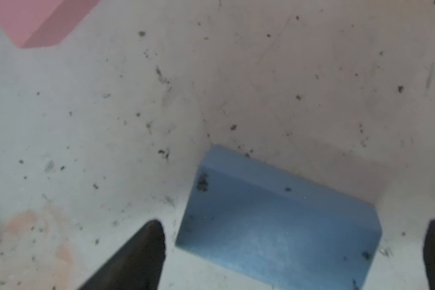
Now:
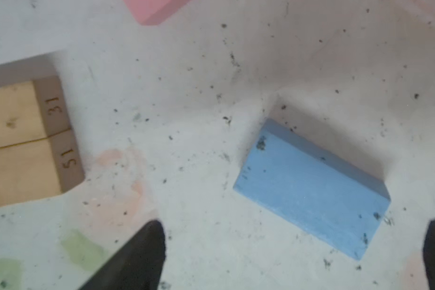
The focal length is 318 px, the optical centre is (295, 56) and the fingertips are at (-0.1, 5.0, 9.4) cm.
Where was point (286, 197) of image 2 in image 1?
[246, 247]
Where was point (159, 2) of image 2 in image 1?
[41, 16]
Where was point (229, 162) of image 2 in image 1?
[173, 207]
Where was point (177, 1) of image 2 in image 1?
[69, 10]
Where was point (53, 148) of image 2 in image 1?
out of view
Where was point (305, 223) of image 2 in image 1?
[274, 277]
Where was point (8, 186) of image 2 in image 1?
out of view
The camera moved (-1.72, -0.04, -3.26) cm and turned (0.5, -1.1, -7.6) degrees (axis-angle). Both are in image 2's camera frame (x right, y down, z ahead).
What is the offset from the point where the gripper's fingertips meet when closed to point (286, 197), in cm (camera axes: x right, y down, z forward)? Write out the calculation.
In image 1: (246, 247)
Lens distortion: small
Without the rotation = (246, 247) rotated by (-0.5, 1.1, 7.6) degrees = (227, 242)
Shift in x = 227 − 286 = -59 px
Pixels from centre = 227 − 295 = -68 px
Depth = (focal length × move right − pixels from centre × move ahead) / shift = (318 × (-1.72) − (-68) × (-3.26)) / (-59) = (-546.96 − 221.68) / (-59) = -768.64 / (-59) = 13.0 cm
Right of the camera ≈ -0.4 cm
Down from the camera ≈ 5.4 cm
From the fingertips = (right, down, depth) − fingertips = (-0.4, 5.4, 13.0) − (-0.1, 5.0, 9.4) = (-0.3, 0.4, 3.6) cm
Between the fingers? no
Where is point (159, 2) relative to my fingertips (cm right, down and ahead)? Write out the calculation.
In image 1: (41, 16)
Lens distortion: small
Without the rotation = (41, 16) rotated by (-0.5, 1.1, 7.6) degrees = (58, -13)
Shift in x = 58 − 159 = -101 px
Pixels from centre = 58 − 295 = -237 px
Depth = (focal length × move right − pixels from centre × move ahead) / shift = (318 × (-1.72) − (-237) × (-3.26)) / (-101) = (-546.96 − 772.62) / (-101) = -1319.58 / (-101) = 13.1 cm
Right of the camera = (x − centre x) × depth / focal length = (159 − 295) × 13.1 / 318 = -5.6 cm
Down from the camera = (y − centre y) × depth / focal length = (2 − 56) × 13.1 / 318 = -2.2 cm
From the fingertips = (right, down, depth) − fingertips = (-5.6, -2.2, 13.1) − (-0.1, 5.0, 9.4) = (-5.5, -7.2, 3.7) cm
Between the fingers? no
